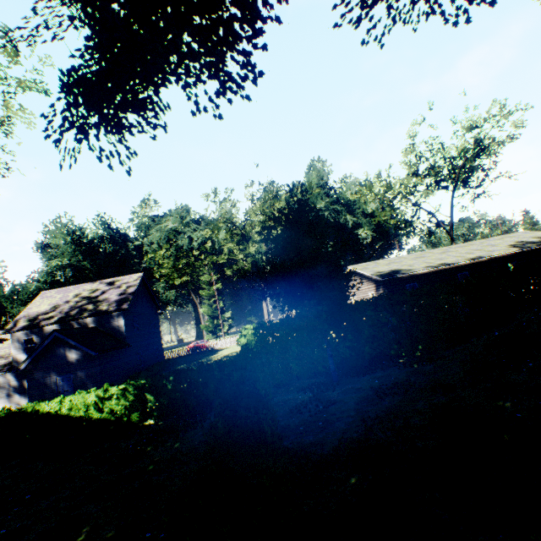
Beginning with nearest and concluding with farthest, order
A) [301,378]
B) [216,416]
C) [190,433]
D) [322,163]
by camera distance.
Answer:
1. [216,416]
2. [190,433]
3. [301,378]
4. [322,163]

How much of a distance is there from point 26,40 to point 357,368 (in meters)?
17.0

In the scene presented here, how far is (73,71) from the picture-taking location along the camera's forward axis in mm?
8750

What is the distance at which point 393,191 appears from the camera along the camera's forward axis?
1630 inches

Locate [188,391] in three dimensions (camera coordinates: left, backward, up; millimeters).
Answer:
(3697, -12133, -5441)

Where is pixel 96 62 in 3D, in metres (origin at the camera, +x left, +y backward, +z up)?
(5.97, -9.30, 7.16)

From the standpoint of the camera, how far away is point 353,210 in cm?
7156

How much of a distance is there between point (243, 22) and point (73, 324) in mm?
28539

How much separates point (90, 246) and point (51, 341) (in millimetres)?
45232

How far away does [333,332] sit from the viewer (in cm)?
1355

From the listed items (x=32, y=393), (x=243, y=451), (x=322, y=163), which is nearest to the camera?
(x=243, y=451)

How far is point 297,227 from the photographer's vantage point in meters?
12.4

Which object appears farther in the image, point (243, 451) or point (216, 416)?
point (243, 451)

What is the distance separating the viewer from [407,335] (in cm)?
1423

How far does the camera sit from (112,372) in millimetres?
22469

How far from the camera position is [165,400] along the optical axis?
12039mm

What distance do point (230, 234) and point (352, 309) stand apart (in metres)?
25.0

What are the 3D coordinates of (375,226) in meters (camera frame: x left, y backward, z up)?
(-29.81, -76.62, 12.57)

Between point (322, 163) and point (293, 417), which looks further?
point (322, 163)

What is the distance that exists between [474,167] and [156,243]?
67215mm

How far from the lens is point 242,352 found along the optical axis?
14500mm

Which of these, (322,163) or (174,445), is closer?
(174,445)

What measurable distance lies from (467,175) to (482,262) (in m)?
18.8
